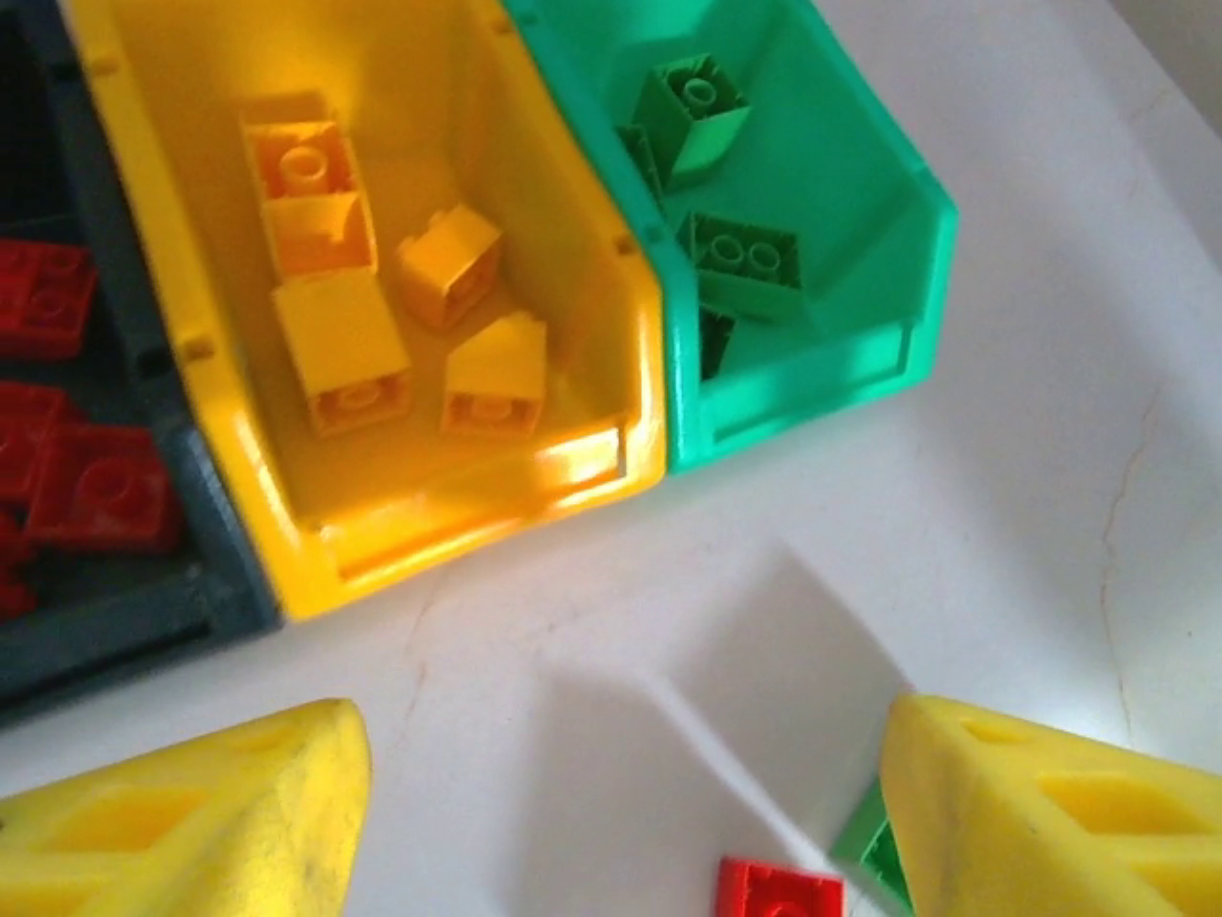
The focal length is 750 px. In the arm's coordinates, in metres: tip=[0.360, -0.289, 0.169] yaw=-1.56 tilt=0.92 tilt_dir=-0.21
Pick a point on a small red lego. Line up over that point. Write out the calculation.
Small red lego: pixel (753, 889)
Where the gripper would land: (489, 782)
Gap right in the image ≈ 0.075 m
Gap up in the image ≈ -0.030 m
Image right, in the arm's axes = (cos(yaw), sin(yaw)) = (cos(-1.56), sin(-1.56)) = (0.011, -1.000)
Image up, in the arm's axes = (-sin(yaw), cos(yaw)) = (1.000, 0.011)
Move = gap right · image right + gap up · image up = 0.075 · (0.011, -1.000) + (-0.030) · (1.000, 0.011) = (-0.029, -0.075) m
New position = tip + move = (0.360, -0.289) + (-0.029, -0.075) = (0.331, -0.364) m
Length of the move = √((-0.029)² + (-0.075)²) = 0.080 m
Lined up already (within 0.02 m)? 0.080 ≥ 0.02, so no
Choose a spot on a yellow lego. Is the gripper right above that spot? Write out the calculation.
Yellow lego: pixel (493, 371)
Where the gripper would land: (489, 782)
Gap right in the image ≈ -0.010 m
Gap up in the image ≈ 0.118 m
Image right, in the arm's axes = (cos(yaw), sin(yaw)) = (cos(-1.56), sin(-1.56)) = (0.011, -1.000)
Image up, in the arm's axes = (-sin(yaw), cos(yaw)) = (1.000, 0.011)
Move = gap right · image right + gap up · image up = -0.010 · (0.011, -1.000) + 0.118 · (1.000, 0.011) = (0.118, 0.011) m
New position = tip + move = (0.360, -0.289) + (0.118, 0.011) = (0.478, -0.278) m
Length of the move = √(0.118² + 0.011²) = 0.119 m
Lined up (within 0.02 m)? 0.119 ≥ 0.02, so no
